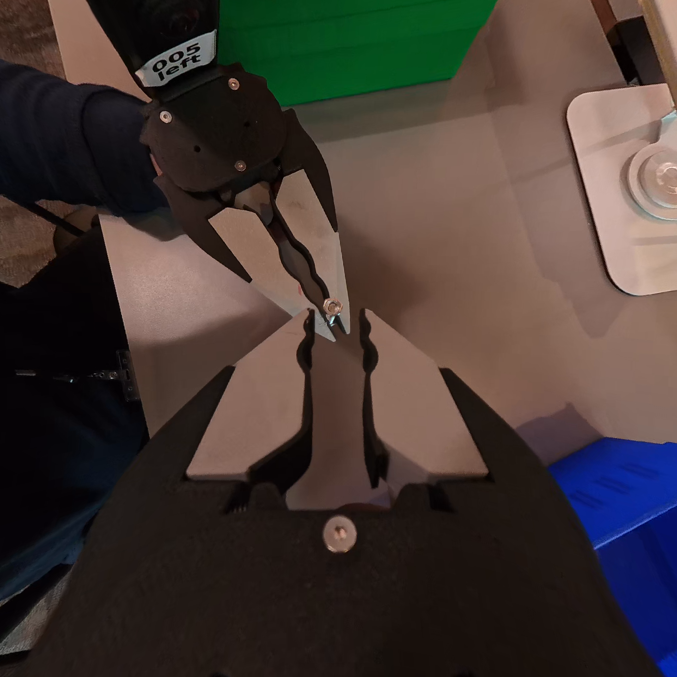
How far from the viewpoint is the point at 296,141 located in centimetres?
16.5

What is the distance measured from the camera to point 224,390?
85mm

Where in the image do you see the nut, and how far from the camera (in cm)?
(332, 305), 16.8 cm

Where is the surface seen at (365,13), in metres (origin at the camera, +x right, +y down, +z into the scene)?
(0.021, -0.255, 0.223)

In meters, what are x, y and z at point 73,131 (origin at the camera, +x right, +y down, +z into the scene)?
(-0.207, -0.162, 0.222)

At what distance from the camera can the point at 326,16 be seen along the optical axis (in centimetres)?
21.9

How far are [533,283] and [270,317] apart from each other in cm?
26.5

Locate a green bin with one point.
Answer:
(348, 44)

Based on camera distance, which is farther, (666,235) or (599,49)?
(599,49)

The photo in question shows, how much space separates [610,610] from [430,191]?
32.0 cm

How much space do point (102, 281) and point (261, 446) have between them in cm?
50.5

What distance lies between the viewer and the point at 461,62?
1.018 feet

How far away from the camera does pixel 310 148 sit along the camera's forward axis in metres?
0.167

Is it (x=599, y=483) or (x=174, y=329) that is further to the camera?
(x=174, y=329)

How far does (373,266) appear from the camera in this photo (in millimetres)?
282

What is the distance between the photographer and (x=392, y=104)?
302mm

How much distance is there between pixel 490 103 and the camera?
12.09 inches

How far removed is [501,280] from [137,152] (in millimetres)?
341

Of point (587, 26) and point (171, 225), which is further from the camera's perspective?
point (587, 26)
